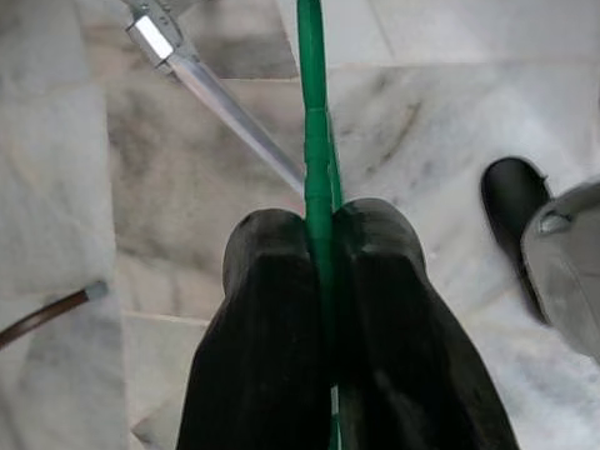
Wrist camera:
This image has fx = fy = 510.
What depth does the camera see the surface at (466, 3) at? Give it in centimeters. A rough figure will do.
60
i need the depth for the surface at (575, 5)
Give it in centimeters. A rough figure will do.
57
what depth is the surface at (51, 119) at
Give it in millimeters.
790
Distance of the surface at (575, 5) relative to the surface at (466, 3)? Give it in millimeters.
117
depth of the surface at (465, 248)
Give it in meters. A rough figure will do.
0.61
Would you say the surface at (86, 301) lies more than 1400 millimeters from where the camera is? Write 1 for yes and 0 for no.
0
